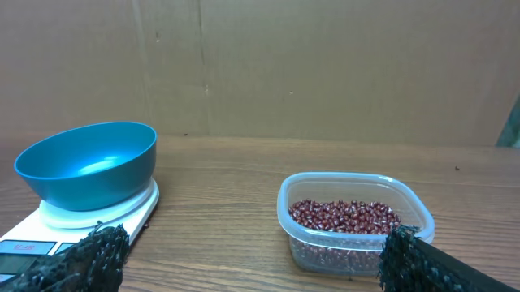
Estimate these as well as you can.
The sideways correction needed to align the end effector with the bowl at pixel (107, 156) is 25 centimetres to the left.
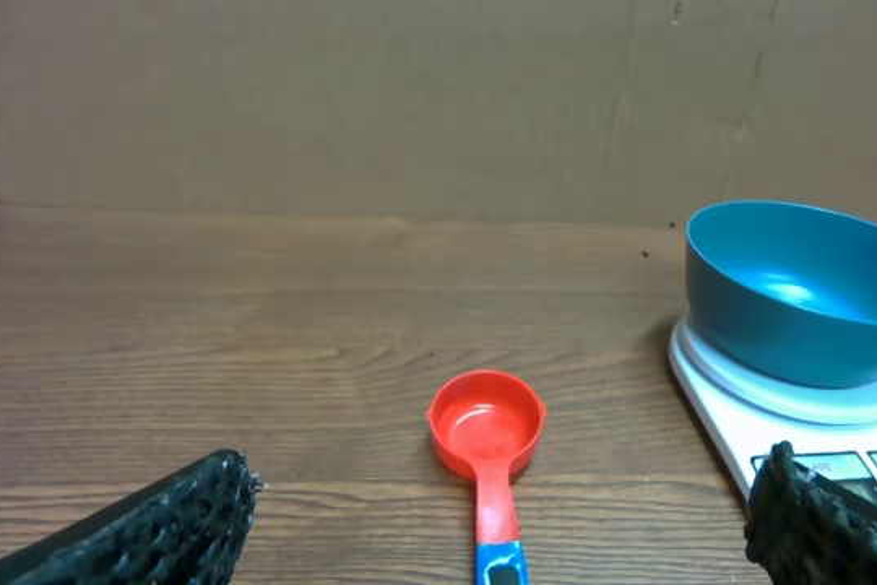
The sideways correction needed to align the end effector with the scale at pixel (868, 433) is 22 centimetres to the right.
